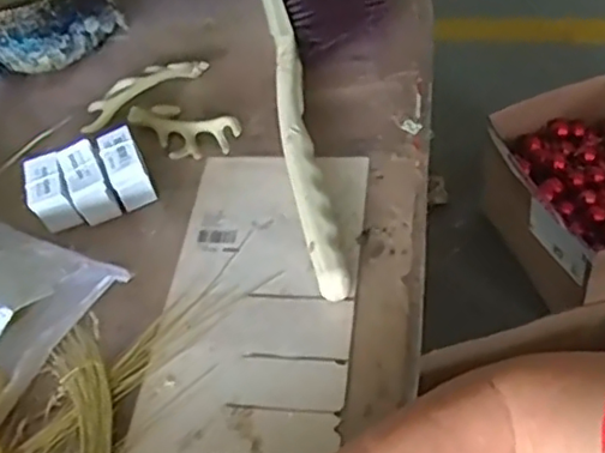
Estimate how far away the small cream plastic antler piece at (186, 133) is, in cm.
50.2
